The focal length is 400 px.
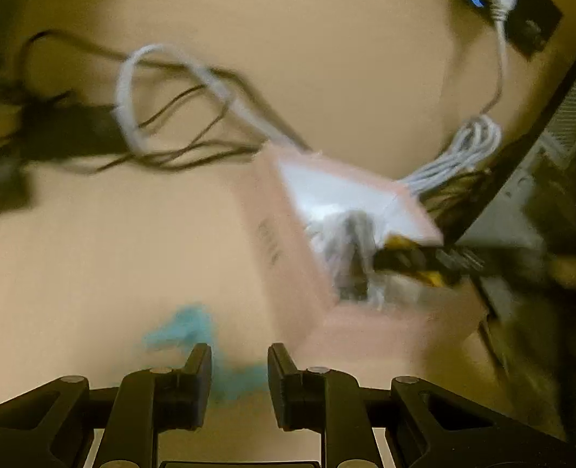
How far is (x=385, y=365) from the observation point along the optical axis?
330mm

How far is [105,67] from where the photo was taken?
35.9 cm

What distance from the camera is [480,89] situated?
46.8 centimetres

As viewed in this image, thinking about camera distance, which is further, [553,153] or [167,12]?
[553,153]

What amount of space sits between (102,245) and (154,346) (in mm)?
92

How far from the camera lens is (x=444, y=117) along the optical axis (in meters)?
0.487

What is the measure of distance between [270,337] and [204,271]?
0.073 metres

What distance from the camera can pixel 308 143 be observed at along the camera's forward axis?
1.560 feet

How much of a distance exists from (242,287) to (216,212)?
90 millimetres

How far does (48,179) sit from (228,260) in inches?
6.78

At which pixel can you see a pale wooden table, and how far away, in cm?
(74, 266), 25.4 cm

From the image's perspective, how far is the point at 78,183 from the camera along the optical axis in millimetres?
316

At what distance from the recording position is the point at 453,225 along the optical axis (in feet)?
1.712

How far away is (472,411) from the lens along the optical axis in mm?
77

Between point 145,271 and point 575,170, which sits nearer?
point 145,271

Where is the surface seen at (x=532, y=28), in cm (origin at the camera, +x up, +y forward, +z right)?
(25.8, 39.4, 31.6)

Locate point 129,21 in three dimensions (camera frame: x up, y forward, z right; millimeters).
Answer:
(211, 335, -148)

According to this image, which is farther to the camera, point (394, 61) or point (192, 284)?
point (394, 61)
